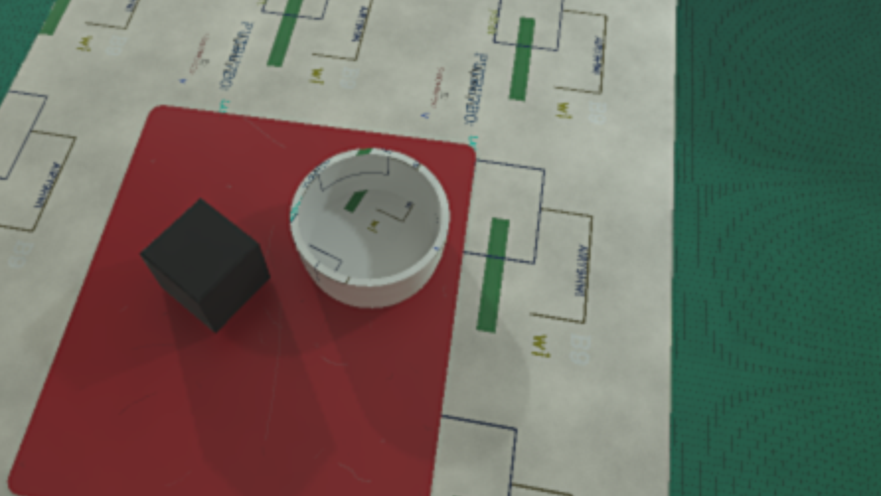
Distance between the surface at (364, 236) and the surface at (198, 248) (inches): 4.5 inches
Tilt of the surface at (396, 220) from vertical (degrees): 90°
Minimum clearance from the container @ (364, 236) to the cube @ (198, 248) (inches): 0.8 inches
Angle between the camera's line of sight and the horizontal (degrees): 62°
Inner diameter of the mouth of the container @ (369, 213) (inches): 3.6 inches
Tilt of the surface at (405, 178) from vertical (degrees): 4°
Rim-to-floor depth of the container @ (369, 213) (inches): 1.5 inches
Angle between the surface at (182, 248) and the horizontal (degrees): 0°
